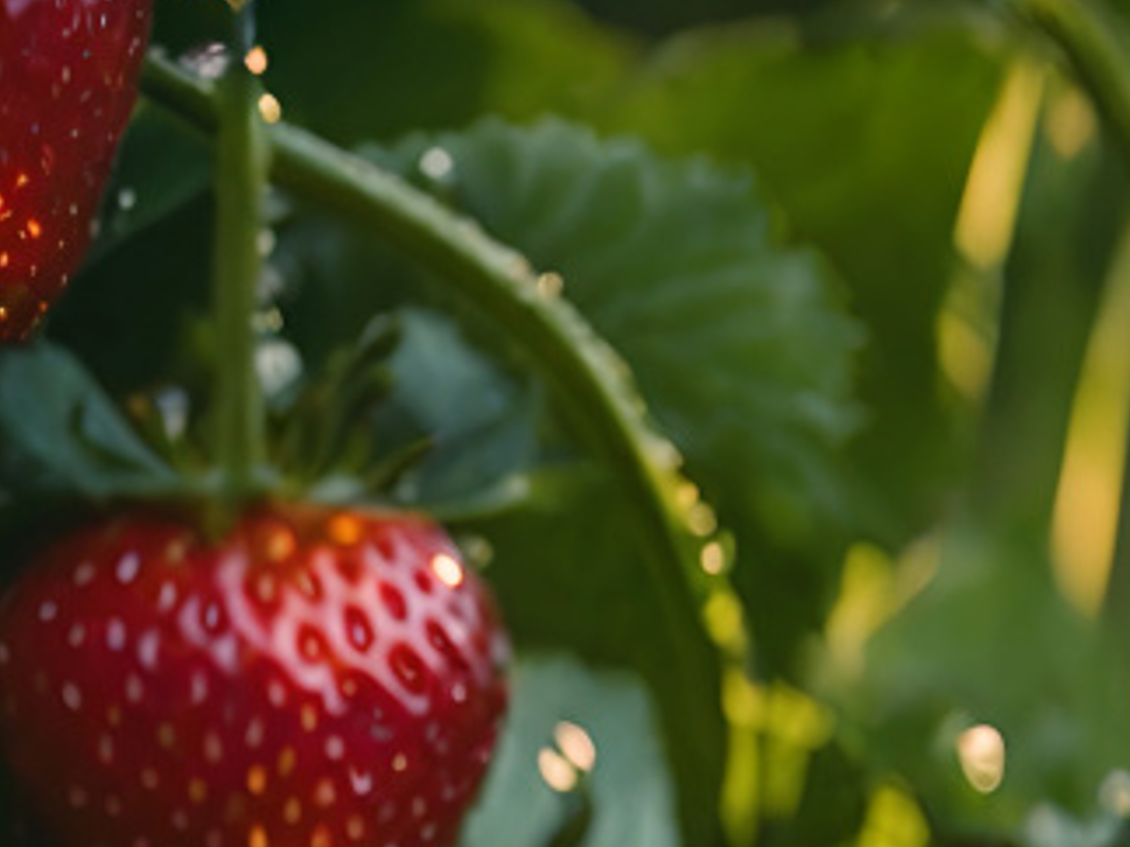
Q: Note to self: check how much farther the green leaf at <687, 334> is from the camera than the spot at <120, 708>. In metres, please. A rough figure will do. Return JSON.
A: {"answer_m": 0.06}
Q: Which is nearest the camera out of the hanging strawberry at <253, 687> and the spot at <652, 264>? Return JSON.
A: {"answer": "hanging strawberry at <253, 687>"}
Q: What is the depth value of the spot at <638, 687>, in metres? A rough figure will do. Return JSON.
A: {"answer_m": 0.30}
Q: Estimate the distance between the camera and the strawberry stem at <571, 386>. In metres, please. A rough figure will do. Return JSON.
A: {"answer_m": 0.27}
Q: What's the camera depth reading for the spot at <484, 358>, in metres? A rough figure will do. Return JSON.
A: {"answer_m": 0.28}
